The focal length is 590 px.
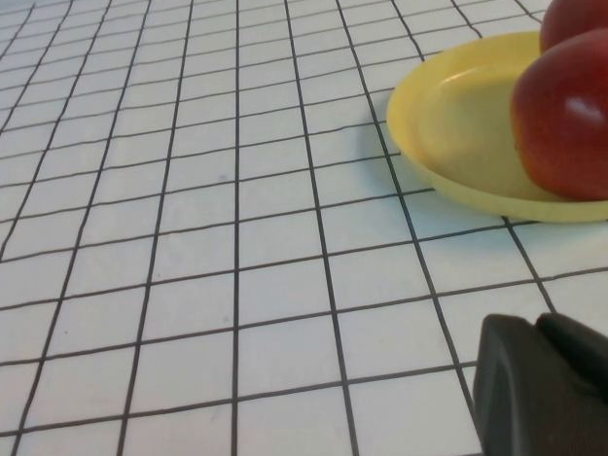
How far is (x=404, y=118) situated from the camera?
0.380 meters

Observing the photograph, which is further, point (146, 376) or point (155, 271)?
point (155, 271)

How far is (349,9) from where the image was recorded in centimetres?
55.1

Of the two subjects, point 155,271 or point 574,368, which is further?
point 155,271

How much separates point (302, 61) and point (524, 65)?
172 millimetres

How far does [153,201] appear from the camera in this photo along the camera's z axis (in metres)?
0.375

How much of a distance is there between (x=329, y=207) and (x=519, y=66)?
18.2 cm

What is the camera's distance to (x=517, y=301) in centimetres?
27.5

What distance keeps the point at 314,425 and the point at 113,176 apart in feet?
0.785

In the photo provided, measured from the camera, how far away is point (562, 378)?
87 mm

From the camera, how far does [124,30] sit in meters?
0.595

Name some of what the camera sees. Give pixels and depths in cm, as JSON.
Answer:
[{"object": "yellow plate", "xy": [449, 121], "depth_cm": 38.5}, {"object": "red fruit", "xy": [566, 114], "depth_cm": 27.2}]

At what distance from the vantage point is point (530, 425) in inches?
2.91

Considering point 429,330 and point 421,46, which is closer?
point 429,330

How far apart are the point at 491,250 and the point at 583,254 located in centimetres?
4.2

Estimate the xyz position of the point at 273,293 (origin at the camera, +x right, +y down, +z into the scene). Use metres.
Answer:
(-0.015, 0.033, 0.301)

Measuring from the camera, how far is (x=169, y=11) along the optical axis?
2.023 ft

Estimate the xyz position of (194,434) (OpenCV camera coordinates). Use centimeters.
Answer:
(-4.6, 8.7, 24.8)
